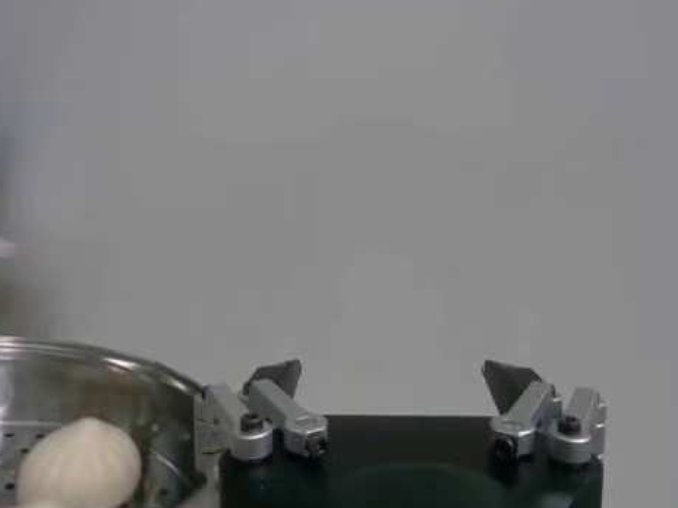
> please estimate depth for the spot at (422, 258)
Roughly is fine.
About 49 cm
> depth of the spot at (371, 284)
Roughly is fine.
About 52 cm
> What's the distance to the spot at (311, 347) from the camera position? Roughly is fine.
About 56 cm
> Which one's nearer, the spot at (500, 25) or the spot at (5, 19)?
The spot at (500, 25)
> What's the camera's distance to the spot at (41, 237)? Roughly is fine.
About 94 cm
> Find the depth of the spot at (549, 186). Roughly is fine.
About 42 cm
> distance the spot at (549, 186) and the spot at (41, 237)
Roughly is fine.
About 92 cm
